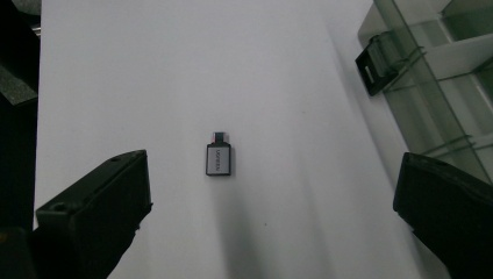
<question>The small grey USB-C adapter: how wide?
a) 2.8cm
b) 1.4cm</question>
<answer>b</answer>
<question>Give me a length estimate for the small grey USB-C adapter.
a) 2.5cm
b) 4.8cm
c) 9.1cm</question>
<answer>a</answer>
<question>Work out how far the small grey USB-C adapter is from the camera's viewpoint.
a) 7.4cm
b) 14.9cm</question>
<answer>b</answer>
